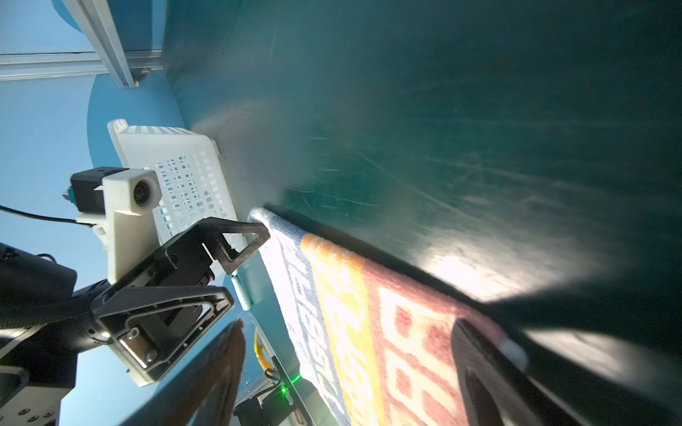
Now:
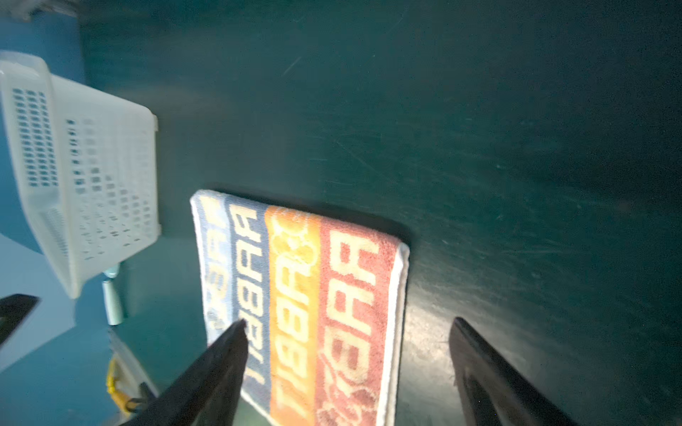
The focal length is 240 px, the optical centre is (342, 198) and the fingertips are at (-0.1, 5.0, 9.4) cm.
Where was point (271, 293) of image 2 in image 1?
[328, 332]
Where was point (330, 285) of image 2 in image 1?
[387, 356]
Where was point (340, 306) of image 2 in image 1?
[404, 389]
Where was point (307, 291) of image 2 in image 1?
[361, 349]
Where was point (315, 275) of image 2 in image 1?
[366, 335]
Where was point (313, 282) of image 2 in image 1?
[366, 342]
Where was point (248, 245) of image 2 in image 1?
[298, 274]
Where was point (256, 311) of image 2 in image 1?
[321, 343]
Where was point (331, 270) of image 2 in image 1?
[384, 338]
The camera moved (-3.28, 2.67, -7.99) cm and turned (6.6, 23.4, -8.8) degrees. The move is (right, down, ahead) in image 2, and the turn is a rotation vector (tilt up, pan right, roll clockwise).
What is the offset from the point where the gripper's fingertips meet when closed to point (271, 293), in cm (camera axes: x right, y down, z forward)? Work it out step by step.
Match in image 1: (328, 332)
Lens distortion: small
Corrected for the turn = (328, 332) rotated by (-6.6, -23.4, 8.8) degrees = (186, 381)
Disparity in y = 381 - 293 = 88 px
Pixels from centre = 381 - 198 = 183 px
Depth = (focal length · move down - pixels from centre · move ahead) / disparity = (240 · 2.67 - 183 · (-7.99)) / 88 = (640.8 - (-1462.17)) / 88 = 2102.97 / 88 = 23.9 cm
Right of the camera ≈ -7.1 cm
Down from the camera ≈ 8.9 cm
From the fingertips = (right, down, depth) - fingertips = (-7.1, 8.9, 23.9) - (-0.1, 5.0, 9.4) = (-7.0, 3.9, 14.5) cm
Is that point where the fingertips would close? no
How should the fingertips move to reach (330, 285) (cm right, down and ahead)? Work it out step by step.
Match in image 1: (387, 356)
Lens distortion: small
Corrected for the turn = (387, 356) rotated by (-6.6, -23.4, 8.8) degrees = (257, 403)
Disparity in y = 403 - 285 = 118 px
Pixels from centre = 403 - 198 = 205 px
Depth = (focal length · move down - pixels from centre · move ahead) / disparity = (240 · 2.67 - 205 · (-7.99)) / 118 = (640.8 - (-1637.95)) / 118 = 2278.75 / 118 = 19.3 cm
Right of the camera ≈ -0.9 cm
Down from the camera ≈ 6.6 cm
From the fingertips = (right, down, depth) - fingertips = (-0.9, 6.6, 19.3) - (-0.1, 5.0, 9.4) = (-0.8, 1.6, 9.9) cm
Is that point where the fingertips would close? no
